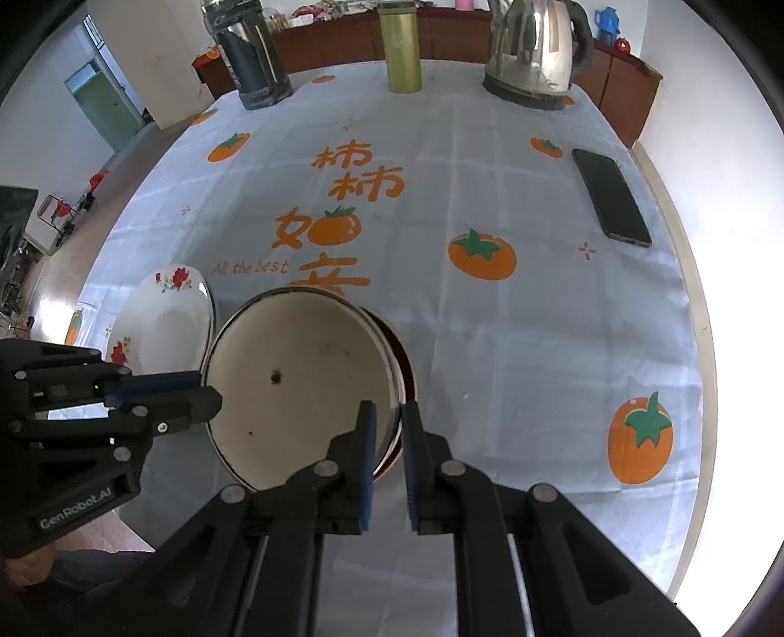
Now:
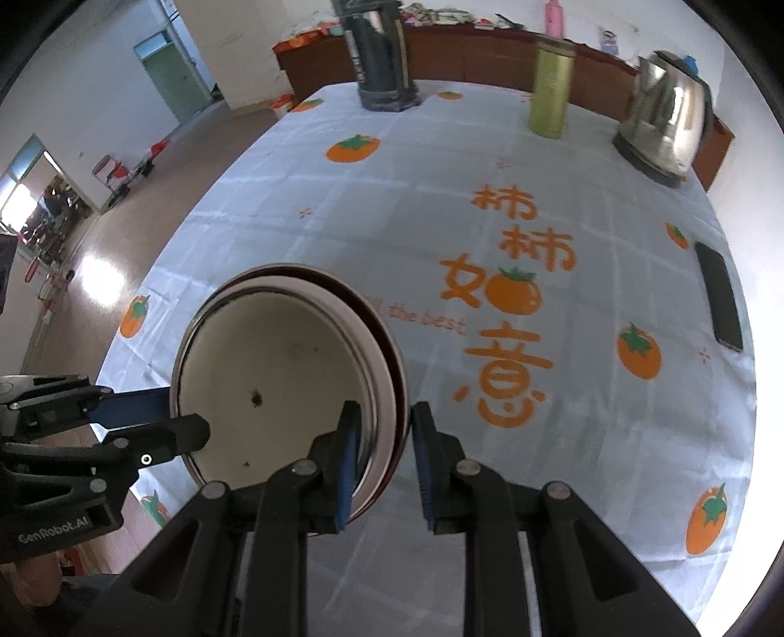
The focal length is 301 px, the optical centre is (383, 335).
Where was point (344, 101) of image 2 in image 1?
[233, 106]
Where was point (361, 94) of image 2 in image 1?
[241, 97]
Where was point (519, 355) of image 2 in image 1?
[334, 278]
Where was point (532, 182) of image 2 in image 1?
[374, 133]
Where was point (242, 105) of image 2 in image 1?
[171, 123]
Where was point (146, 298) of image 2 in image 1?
[80, 310]
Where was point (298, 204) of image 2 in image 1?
[182, 204]
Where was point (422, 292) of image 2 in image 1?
[257, 248]
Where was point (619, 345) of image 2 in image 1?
[452, 251]
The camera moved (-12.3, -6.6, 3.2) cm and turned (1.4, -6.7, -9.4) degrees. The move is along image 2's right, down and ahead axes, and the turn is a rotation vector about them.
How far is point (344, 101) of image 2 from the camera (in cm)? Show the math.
Match in image 1: (233, 106)
Lens distortion: too large to triangulate
Estimated depth ~ 53.1 cm
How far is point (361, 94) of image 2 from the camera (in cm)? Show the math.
Match in image 1: (241, 97)
Lens distortion: too large to triangulate
Estimated depth ~ 45.4 cm
